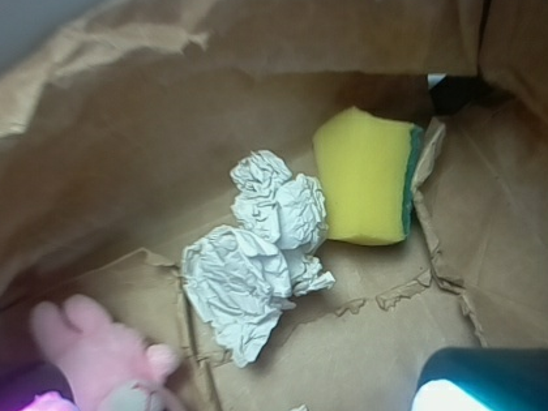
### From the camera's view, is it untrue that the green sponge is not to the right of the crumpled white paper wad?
Yes

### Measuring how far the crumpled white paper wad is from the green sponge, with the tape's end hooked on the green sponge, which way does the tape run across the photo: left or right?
Left

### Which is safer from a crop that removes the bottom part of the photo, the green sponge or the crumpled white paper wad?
The green sponge

